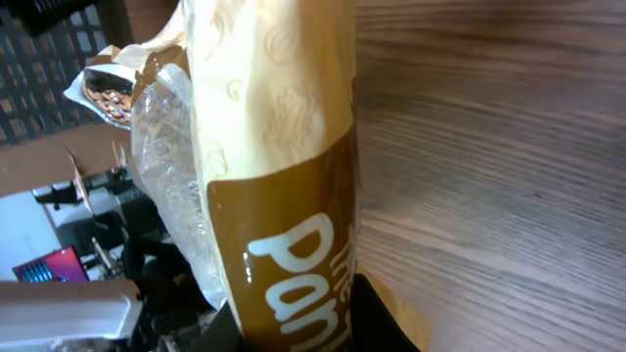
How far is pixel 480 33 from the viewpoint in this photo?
0.550 feet

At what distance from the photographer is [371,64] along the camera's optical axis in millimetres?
221

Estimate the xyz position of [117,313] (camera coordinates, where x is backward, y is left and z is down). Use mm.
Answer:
(-381, 233, 168)

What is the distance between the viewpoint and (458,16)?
0.566 ft

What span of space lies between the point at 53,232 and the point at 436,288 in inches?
146.19

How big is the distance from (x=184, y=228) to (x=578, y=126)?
196mm

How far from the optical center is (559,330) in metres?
0.188

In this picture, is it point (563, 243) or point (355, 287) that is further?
point (563, 243)

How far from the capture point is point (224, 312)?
69 mm

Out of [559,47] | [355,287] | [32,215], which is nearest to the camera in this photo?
[355,287]

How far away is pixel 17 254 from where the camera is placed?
2.808 meters

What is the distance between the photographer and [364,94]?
233 millimetres

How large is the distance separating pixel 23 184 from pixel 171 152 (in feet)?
2.568

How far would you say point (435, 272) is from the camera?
0.239 meters

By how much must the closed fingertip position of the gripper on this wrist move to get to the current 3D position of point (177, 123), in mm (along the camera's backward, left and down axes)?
(-54, 62, -59)

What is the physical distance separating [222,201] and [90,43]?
0.567 m

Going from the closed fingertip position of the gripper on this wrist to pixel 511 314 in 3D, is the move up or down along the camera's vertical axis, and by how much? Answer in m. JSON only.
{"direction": "down", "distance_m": 0.057}

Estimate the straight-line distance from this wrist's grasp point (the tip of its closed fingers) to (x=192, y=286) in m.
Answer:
0.425

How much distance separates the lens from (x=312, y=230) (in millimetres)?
61

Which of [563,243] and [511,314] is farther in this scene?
[511,314]

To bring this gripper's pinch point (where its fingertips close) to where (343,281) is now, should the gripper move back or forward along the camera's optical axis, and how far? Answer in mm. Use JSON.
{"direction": "back", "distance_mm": 26}

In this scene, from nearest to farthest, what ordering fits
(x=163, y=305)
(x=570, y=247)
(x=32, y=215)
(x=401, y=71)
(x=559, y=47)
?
1. (x=559, y=47)
2. (x=570, y=247)
3. (x=401, y=71)
4. (x=163, y=305)
5. (x=32, y=215)

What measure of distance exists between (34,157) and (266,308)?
33.98 inches

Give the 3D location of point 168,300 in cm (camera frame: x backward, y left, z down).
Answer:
(-42.2, 18.9, 16.9)

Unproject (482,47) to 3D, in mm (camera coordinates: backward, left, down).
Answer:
(-169, -92, -68)

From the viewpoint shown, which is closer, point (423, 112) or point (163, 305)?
point (423, 112)

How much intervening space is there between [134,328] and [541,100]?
47.2 centimetres
